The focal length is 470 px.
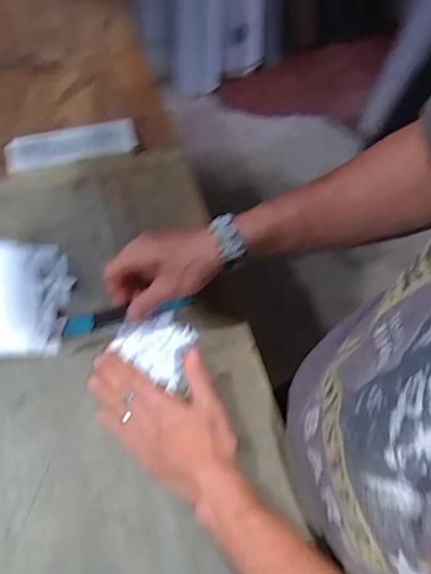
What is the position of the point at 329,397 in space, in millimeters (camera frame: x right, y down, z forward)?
(86, 87, 371)

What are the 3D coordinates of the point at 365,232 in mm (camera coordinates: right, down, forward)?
(135, -49, 458)

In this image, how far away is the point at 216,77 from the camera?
220.4 centimetres

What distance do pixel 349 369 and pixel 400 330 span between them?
64mm

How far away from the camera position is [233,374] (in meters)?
0.525

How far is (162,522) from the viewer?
1.427ft

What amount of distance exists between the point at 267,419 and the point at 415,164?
10.91 inches

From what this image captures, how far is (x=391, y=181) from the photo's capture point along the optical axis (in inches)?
17.06

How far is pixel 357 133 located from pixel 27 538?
1616 mm

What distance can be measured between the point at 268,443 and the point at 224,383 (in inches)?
3.08

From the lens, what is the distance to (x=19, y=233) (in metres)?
0.615

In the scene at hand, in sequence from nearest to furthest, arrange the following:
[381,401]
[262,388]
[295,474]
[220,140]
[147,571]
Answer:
[381,401], [147,571], [295,474], [262,388], [220,140]

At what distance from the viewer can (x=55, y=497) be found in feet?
1.423

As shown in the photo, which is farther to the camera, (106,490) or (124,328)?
(124,328)

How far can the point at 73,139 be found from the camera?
668 mm

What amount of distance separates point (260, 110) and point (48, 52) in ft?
4.025

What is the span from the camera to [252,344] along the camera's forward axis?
0.544 meters

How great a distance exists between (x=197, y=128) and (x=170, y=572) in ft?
5.366

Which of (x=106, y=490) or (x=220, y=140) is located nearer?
(x=106, y=490)

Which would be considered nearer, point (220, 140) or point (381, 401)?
point (381, 401)

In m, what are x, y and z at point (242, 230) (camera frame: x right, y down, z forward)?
(0.022, -0.051, 0.443)

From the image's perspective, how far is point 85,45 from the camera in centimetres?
83.6

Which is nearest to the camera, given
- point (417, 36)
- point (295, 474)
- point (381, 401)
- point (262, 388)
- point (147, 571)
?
point (381, 401)
